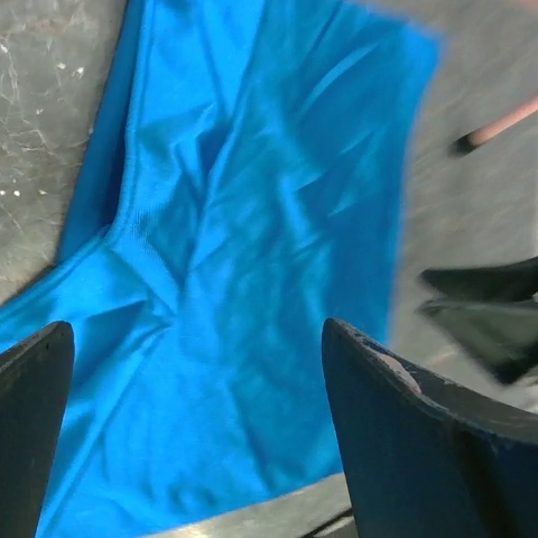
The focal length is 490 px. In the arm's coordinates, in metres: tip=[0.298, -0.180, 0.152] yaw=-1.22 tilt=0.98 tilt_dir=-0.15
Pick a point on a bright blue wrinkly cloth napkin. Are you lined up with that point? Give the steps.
Bright blue wrinkly cloth napkin: at (228, 247)
Going straight down, the gripper lands at: (48, 292)
Offset right in the picture ≈ 0.129 m
Offset up in the picture ≈ 0.022 m
Picture right, in the arm's axes = (cos(yaw), sin(yaw)) = (cos(-1.22), sin(-1.22)) = (0.344, -0.939)
Picture up, in the arm's axes = (-sin(yaw), cos(yaw)) = (0.939, 0.344)
Move = offset right · picture right + offset up · picture up = 0.129 · (0.344, -0.939) + 0.022 · (0.939, 0.344) = (0.065, -0.114) m
Target = tip + move = (0.298, -0.180) + (0.065, -0.114) = (0.363, -0.294) m
Length of the move = √(0.065² + (-0.114)²) = 0.131 m
Lined up (within 0.02 m)? 0.131 ≥ 0.02, so no
